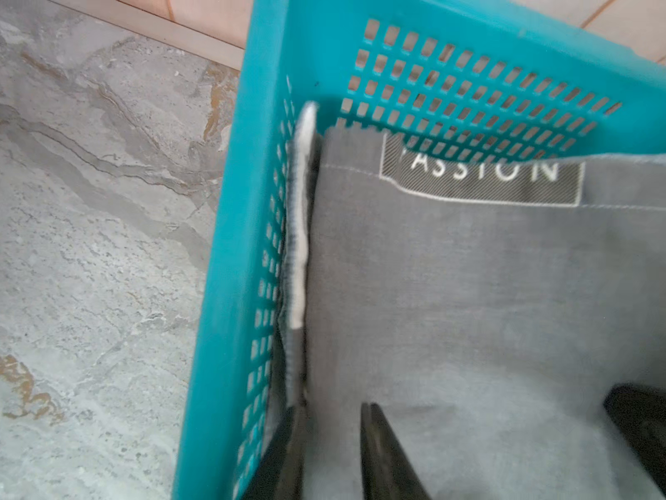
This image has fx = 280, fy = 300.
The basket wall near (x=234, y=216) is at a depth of 8.6cm.
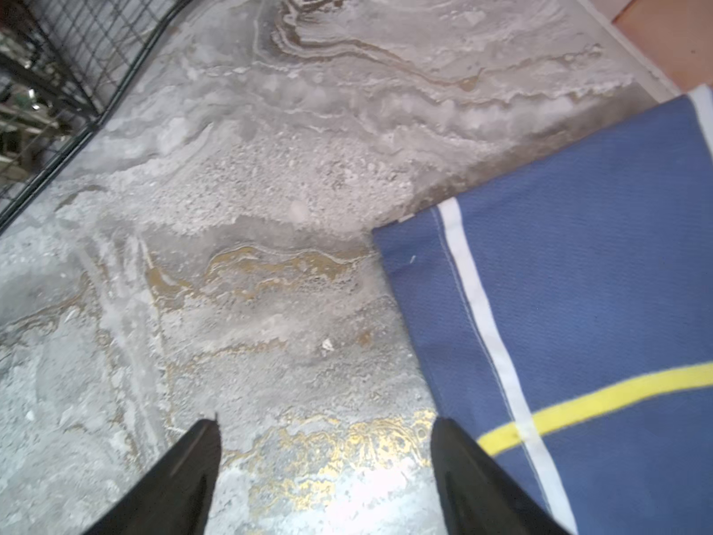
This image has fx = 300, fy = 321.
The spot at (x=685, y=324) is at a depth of 14.4cm.
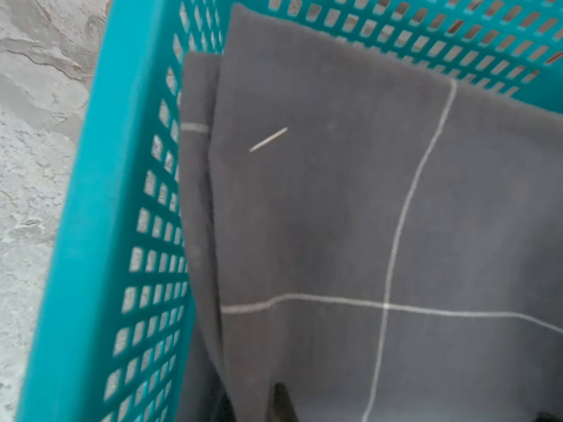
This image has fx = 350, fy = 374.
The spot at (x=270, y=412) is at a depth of 7.9cm.
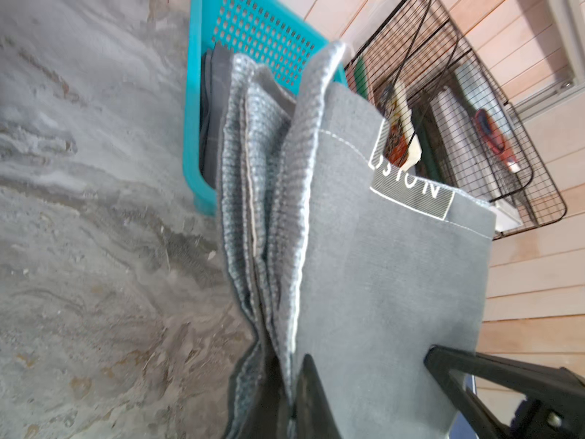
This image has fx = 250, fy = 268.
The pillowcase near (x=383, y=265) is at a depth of 14.8cm.
